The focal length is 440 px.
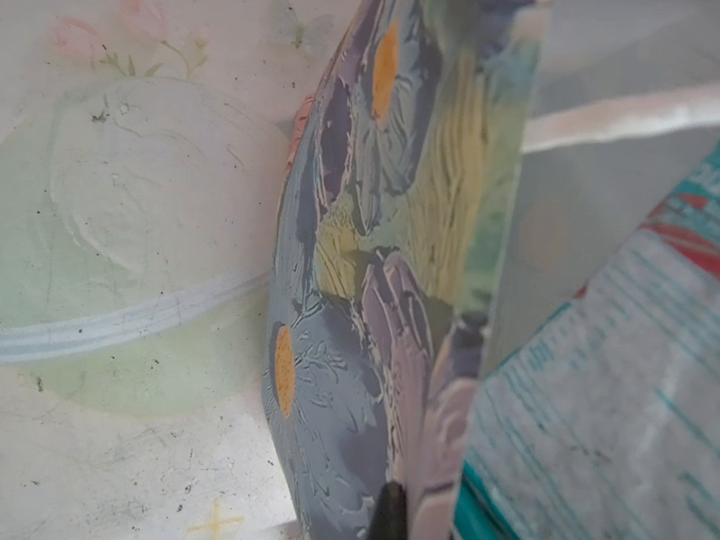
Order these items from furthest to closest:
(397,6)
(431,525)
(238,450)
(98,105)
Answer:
(238,450), (98,105), (397,6), (431,525)

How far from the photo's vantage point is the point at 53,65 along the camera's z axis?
0.27m

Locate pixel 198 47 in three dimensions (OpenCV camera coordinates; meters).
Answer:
(-0.096, -0.128, 0.283)

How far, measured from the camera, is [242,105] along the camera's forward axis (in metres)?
0.29

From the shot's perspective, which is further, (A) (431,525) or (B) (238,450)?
(B) (238,450)

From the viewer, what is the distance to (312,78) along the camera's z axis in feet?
0.98

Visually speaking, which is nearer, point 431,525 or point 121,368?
point 431,525

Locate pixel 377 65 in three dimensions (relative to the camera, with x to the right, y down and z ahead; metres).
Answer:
(0.005, -0.046, 0.106)

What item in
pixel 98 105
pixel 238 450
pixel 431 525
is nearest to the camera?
pixel 431 525

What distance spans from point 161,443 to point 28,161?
0.554 feet

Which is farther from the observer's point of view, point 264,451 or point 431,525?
point 264,451

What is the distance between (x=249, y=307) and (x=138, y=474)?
0.11 metres

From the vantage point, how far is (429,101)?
0.273 feet

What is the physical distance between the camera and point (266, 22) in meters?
0.29

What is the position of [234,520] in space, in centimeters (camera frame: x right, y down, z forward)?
(-7.9, 15.3, 30.5)

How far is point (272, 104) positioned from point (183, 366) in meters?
0.17

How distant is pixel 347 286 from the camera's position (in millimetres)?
125

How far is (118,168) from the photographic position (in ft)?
0.91

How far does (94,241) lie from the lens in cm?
27.8

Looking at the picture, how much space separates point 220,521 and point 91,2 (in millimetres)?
303

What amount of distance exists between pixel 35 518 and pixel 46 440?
1.65 inches

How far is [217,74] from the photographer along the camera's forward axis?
0.29m

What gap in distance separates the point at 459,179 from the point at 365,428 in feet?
0.22
